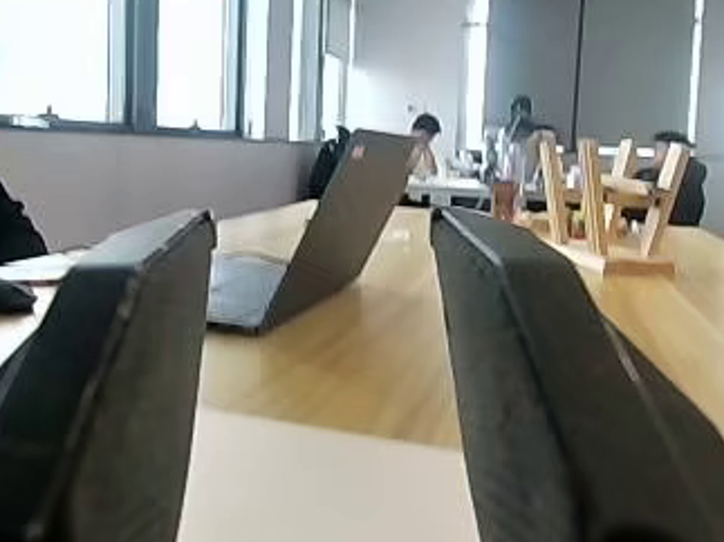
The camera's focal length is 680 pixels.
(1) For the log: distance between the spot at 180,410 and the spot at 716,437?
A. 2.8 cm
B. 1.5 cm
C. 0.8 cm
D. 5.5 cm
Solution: D
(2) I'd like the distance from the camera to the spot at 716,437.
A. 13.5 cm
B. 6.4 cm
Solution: B
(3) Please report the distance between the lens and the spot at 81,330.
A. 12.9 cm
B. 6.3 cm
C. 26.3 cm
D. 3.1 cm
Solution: B
